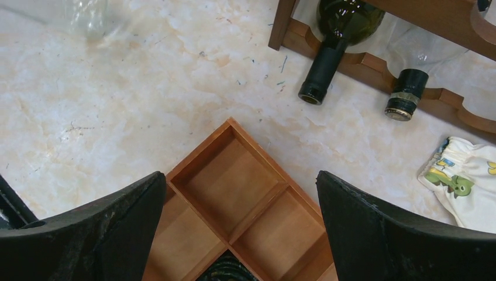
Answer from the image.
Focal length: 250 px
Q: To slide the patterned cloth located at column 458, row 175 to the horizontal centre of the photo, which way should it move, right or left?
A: left
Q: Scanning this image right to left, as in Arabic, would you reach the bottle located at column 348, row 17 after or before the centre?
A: before
